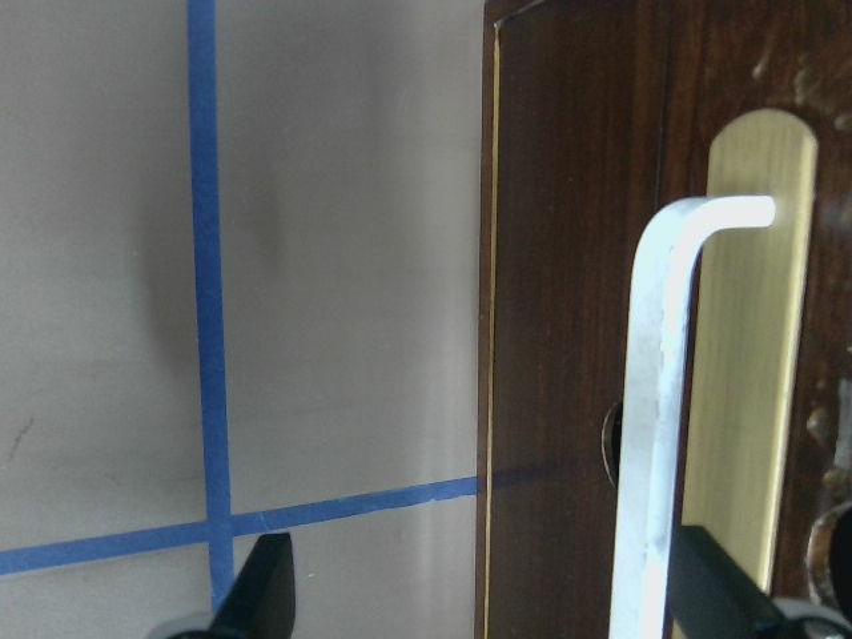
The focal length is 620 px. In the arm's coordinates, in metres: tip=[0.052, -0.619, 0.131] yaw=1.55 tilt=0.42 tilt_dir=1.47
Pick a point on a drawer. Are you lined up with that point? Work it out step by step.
Drawer: at (573, 333)
Where the gripper would land: (339, 409)
Gap right in the picture ~ 0.073 m
Gap up in the picture ~ 0.041 m
Picture right, in the arm's axes = (cos(yaw), sin(yaw)) = (cos(1.55), sin(1.55)) = (0.021, 1.000)
Picture up, in the arm's axes = (-sin(yaw), cos(yaw)) = (-1.000, 0.021)
Move = gap right * picture right + gap up * picture up = 0.073 * (0.021, 1.000) + 0.041 * (-1.000, 0.021) = (-0.039, 0.074) m
Goal = tip + move = (0.052, -0.619) + (-0.039, 0.074) = (0.013, -0.545) m
Distance to move = sqrt((-0.039)**2 + 0.074**2) = 0.084 m
Lined up (within 0.02 m)? 0.084 >= 0.02, so no
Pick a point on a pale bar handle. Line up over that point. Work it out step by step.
Pale bar handle: at (659, 401)
Where the gripper would land: (339, 409)
Gap right in the picture ~ 0.038 m
Gap up in the picture ~ 0.039 m
Picture right, in the arm's axes = (cos(yaw), sin(yaw)) = (cos(1.55), sin(1.55)) = (0.021, 1.000)
Picture up, in the arm's axes = (-sin(yaw), cos(yaw)) = (-1.000, 0.021)
Move = gap right * picture right + gap up * picture up = 0.038 * (0.021, 1.000) + 0.039 * (-1.000, 0.021) = (-0.038, 0.039) m
Goal = tip + move = (0.052, -0.619) + (-0.038, 0.039) = (0.014, -0.580) m
Distance to move = sqrt((-0.038)**2 + 0.039**2) = 0.054 m
Lined up before moving (within 0.02 m)? 0.054 >= 0.02, so no
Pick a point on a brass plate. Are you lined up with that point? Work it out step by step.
Brass plate: at (752, 373)
Where the gripper would land: (339, 409)
Gap right in the picture ~ 0.065 m
Gap up in the picture ~ 0.042 m
Picture right, in the arm's axes = (cos(yaw), sin(yaw)) = (cos(1.55), sin(1.55)) = (0.021, 1.000)
Picture up, in the arm's axes = (-sin(yaw), cos(yaw)) = (-1.000, 0.021)
Move = gap right * picture right + gap up * picture up = 0.065 * (0.021, 1.000) + 0.042 * (-1.000, 0.021) = (-0.041, 0.066) m
Goal = tip + move = (0.052, -0.619) + (-0.041, 0.066) = (0.011, -0.553) m
Distance to move = sqrt((-0.041)**2 + 0.066**2) = 0.078 m
Lined up (within 0.02 m)? 0.078 >= 0.02, so no
